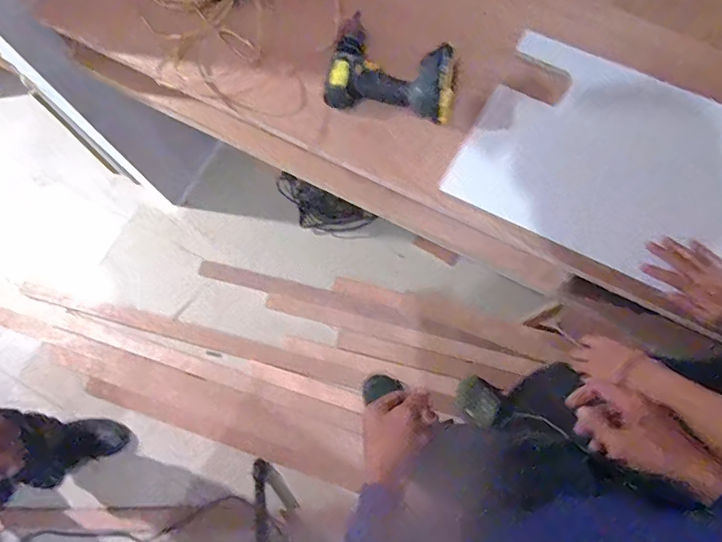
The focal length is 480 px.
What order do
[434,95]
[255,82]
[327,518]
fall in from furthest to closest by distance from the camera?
[327,518]
[255,82]
[434,95]

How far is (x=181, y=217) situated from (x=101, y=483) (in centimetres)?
83.6

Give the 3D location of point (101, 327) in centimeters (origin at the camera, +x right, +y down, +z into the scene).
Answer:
(-80.3, 17.5, 149.2)

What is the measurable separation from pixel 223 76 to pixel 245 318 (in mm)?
828

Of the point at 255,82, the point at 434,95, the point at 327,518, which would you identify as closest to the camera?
the point at 434,95

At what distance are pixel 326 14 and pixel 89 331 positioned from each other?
118.5 cm

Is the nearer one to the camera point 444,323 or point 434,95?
point 434,95

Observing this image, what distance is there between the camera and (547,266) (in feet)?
2.568

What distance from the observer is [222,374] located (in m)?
1.444

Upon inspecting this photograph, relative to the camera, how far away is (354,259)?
1590 millimetres

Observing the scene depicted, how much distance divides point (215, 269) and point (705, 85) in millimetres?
1329

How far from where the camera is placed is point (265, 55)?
86.8cm

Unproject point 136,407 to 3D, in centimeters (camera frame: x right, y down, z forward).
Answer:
(-66.3, 40.1, 142.4)

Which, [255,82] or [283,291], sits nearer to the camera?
[255,82]

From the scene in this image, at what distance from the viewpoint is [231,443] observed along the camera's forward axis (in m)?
1.384

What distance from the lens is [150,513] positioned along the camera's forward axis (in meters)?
1.369

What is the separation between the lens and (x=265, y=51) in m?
0.867

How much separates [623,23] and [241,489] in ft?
4.677

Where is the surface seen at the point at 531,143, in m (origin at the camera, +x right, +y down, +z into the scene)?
(0.309, -0.231, 0.869)

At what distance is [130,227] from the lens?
5.428 ft

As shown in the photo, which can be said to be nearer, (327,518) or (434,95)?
(434,95)

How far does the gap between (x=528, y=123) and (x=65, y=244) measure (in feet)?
5.593

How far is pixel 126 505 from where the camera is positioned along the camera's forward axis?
1365 millimetres
